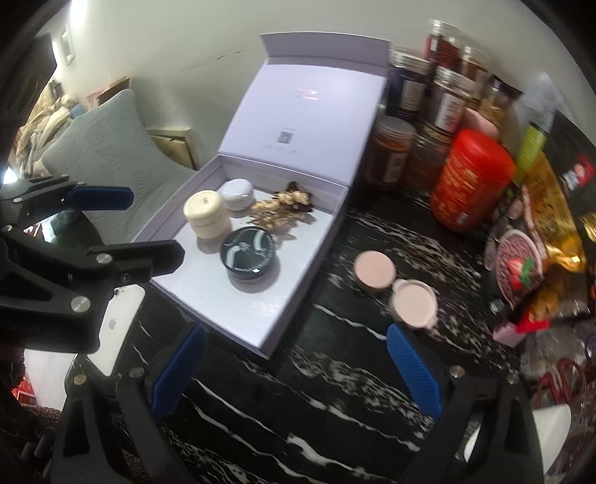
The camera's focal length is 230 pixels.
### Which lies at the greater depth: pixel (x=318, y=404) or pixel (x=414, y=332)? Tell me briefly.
The farther one is pixel (x=414, y=332).

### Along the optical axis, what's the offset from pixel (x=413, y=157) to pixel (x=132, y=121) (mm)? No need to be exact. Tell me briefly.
286 mm behind.

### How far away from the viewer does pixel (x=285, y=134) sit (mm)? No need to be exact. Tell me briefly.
I'd estimate 301 mm.

